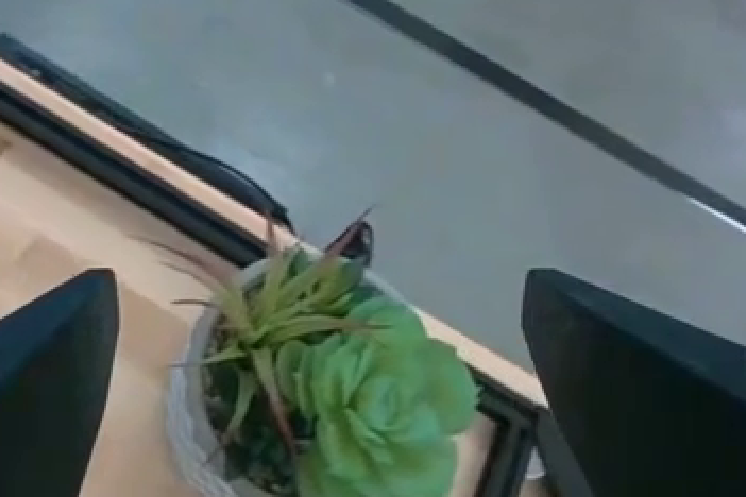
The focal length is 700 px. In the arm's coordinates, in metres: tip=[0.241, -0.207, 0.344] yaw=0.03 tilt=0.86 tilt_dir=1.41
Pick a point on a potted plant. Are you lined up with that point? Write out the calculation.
Potted plant: pixel (321, 396)
Going straight down, the gripper lands at: (166, 474)
Error right in the picture ≈ 0.055 m
Error up in the picture ≈ 0.021 m
Picture right, in the arm's axes = (cos(yaw), sin(yaw)) = (cos(0.03), sin(0.03)) = (1.000, 0.030)
Picture up, in the arm's axes = (-sin(yaw), cos(yaw)) = (-0.030, 1.000)
Move = error right × picture right + error up × picture up = 0.055 × (1.000, 0.030) + 0.021 × (-0.030, 1.000) = (0.054, 0.023) m
New position = tip + move = (0.241, -0.207) + (0.054, 0.023) = (0.295, -0.184) m
Distance to move = √(0.054² + 0.023²) = 0.059 m
Lined up (within 0.02 m)? 0.059 ≥ 0.02, so no
